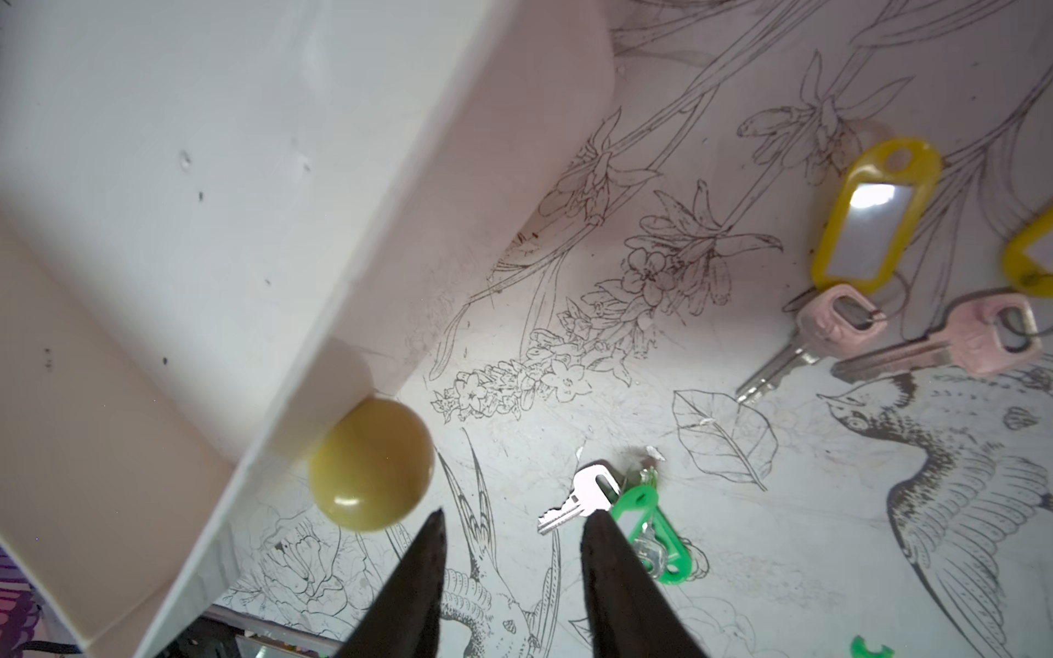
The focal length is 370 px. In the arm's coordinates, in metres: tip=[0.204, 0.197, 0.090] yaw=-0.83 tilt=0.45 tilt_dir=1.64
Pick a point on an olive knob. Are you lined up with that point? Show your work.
Olive knob: pixel (371, 465)
Where the gripper would land: (584, 407)
Offset right in the picture ~ -0.028 m
Offset up in the picture ~ 0.024 m, ignoring height (the point only appears below the landing spot because of the viewpoint)
Picture right, in the arm's axes = (cos(yaw), sin(yaw)) = (cos(-0.83), sin(-0.83)) = (0.675, -0.738)
Picture up, in the arm's axes = (-sin(yaw), cos(yaw)) = (0.738, 0.675)
Move = offset right * picture right + offset up * picture up = -0.028 * (0.675, -0.738) + 0.024 * (0.738, 0.675) = (-0.001, 0.037) m
New position = tip + move = (0.204, 0.197) + (-0.001, 0.037) = (0.203, 0.234) m
Length of the move = sqrt((-0.001)**2 + 0.037**2) = 0.037 m
Lined up (within 0.02 m)? 0.037 >= 0.02, so no
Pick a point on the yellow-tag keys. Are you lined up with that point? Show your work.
Yellow-tag keys: pixel (875, 216)
Where the gripper would land: (584, 407)
Offset right in the picture ~ 0.091 m
Offset up in the picture ~ 0.078 m
Picture right, in the arm's axes = (cos(yaw), sin(yaw)) = (cos(-0.83), sin(-0.83)) = (0.675, -0.738)
Picture up, in the arm's axes = (-sin(yaw), cos(yaw)) = (0.738, 0.675)
Move = offset right * picture right + offset up * picture up = 0.091 * (0.675, -0.738) + 0.078 * (0.738, 0.675) = (0.119, -0.015) m
New position = tip + move = (0.204, 0.197) + (0.119, -0.015) = (0.323, 0.182) m
Length of the move = sqrt(0.119**2 + (-0.015)**2) = 0.120 m
Lined up (within 0.02 m)? 0.120 >= 0.02, so no
